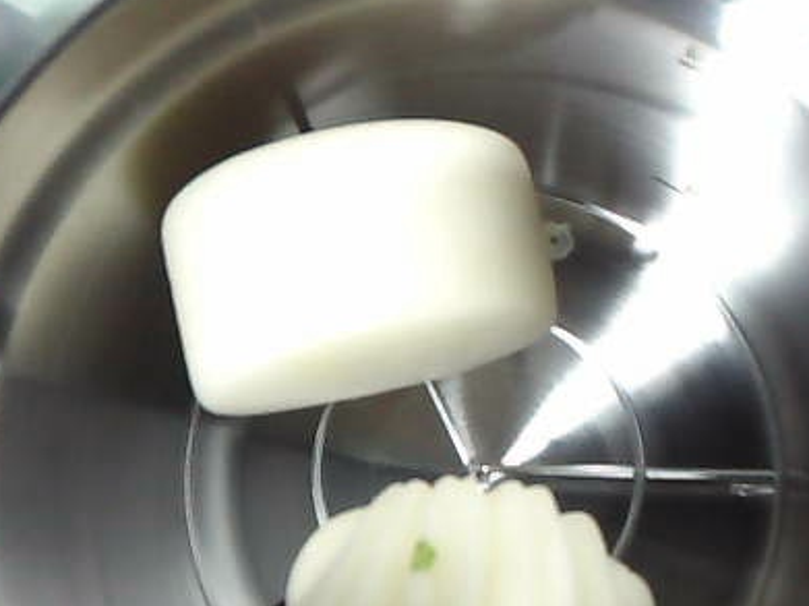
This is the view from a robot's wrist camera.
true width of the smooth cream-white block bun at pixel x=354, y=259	0.04 m.
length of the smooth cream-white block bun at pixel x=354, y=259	0.06 m.
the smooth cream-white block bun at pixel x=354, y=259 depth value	0.13 m.
